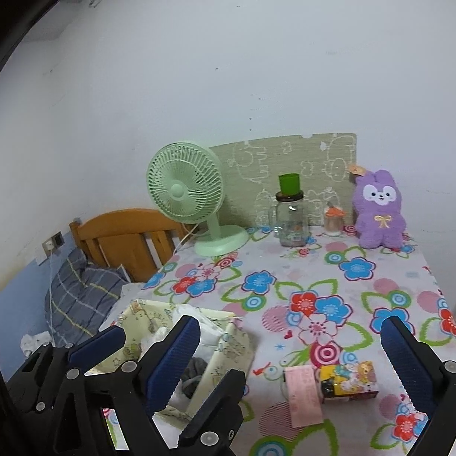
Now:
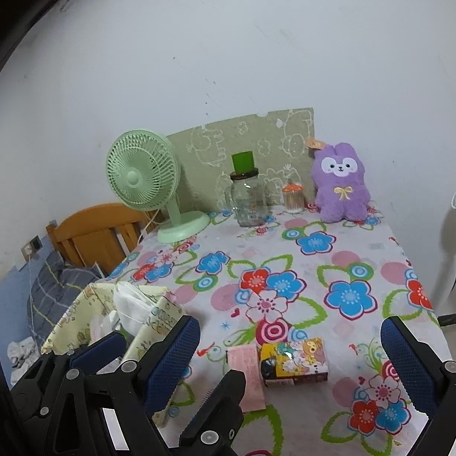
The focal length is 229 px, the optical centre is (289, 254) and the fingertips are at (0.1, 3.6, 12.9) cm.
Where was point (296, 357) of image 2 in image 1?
[352, 378]
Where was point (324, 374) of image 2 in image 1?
[375, 392]
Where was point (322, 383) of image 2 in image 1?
[371, 400]
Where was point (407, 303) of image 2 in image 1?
[439, 330]
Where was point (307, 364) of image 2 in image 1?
[361, 383]
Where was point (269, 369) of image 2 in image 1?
[328, 389]
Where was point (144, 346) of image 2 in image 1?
[217, 371]
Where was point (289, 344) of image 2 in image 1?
[345, 366]
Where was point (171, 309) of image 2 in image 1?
[238, 334]
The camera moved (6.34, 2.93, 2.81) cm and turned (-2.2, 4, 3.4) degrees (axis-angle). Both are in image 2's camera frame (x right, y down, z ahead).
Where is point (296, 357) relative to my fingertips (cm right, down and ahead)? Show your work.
In image 1: (352, 378)
Lens distortion: too large to triangulate
Depth by eye ≈ 23.8 cm
Right of the camera ≈ 0.7 cm
Down from the camera ≈ 11.6 cm
Offset = (right, down, depth) - fingertips = (0.7, 11.6, 23.8) - (0.1, 3.6, 12.9) = (0.6, 8.0, 10.9) cm
Between the fingers? no
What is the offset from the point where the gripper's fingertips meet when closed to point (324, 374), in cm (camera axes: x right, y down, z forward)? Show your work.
In image 1: (375, 392)
Lens distortion: too large to triangulate
Depth by eye ≈ 22.1 cm
Right of the camera ≈ 3.8 cm
Down from the camera ≈ 13.1 cm
Offset = (right, down, depth) - fingertips = (3.8, 13.1, 22.1) - (0.1, 3.6, 12.9) = (3.7, 9.5, 9.2) cm
Between the fingers? no
